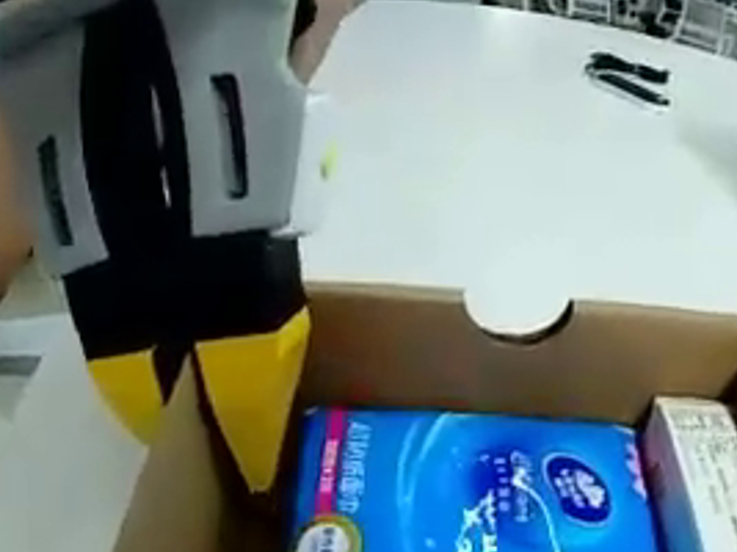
Note to self: check how much farther the white tabletop at pixel (553, 186) is from the camera than the point at (506, 390).
(a) 268 mm
(b) 1139 mm
(c) 130 mm
(d) 552 mm
(a) 268 mm
For the point at (476, 17) and the point at (429, 186), which is farther from the camera?
(a) the point at (476, 17)
(b) the point at (429, 186)
(a) the point at (476, 17)
Which is at less depth: the point at (390, 40) or the point at (558, 503)?
(a) the point at (390, 40)
(b) the point at (558, 503)
(b) the point at (558, 503)
What's the distance to the point at (553, 456) from the camera position?
(a) 143 mm
(b) 70 mm
(a) 143 mm
How far is the point at (213, 401) from me, looking through this camera?
(a) 66 mm
(b) 32 mm
(c) 132 mm
(d) 16 mm
(c) 132 mm
